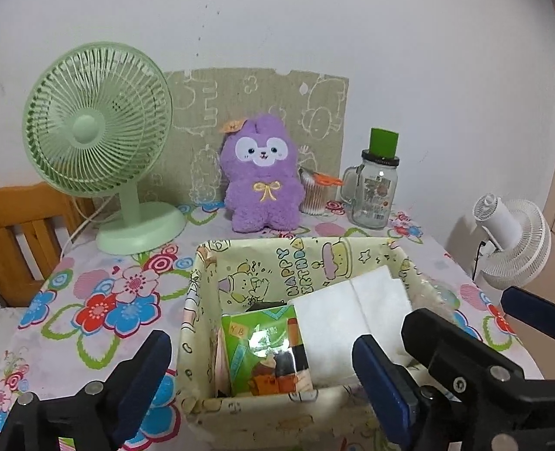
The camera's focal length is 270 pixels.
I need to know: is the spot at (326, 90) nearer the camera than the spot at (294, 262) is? no
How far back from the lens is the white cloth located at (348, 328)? 17.0 centimetres
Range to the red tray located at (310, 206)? I don't see any red tray in this image.
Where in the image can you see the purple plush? (261, 176)
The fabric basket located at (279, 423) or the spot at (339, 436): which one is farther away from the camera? the spot at (339, 436)
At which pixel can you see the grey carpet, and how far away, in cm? I can't spot any grey carpet.
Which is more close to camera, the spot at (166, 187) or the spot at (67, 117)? the spot at (67, 117)
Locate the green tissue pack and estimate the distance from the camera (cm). (264, 356), 15.7 centimetres
